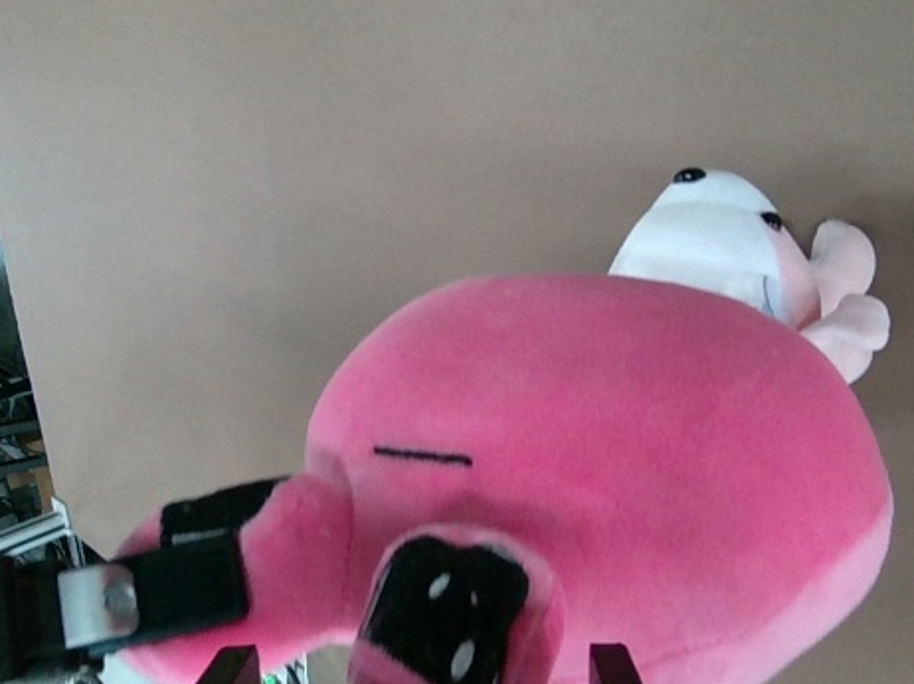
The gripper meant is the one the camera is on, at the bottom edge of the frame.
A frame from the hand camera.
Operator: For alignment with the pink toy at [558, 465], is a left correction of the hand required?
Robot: No.
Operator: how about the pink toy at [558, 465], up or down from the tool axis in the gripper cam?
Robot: up
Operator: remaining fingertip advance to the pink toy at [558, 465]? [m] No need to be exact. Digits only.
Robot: 0.03
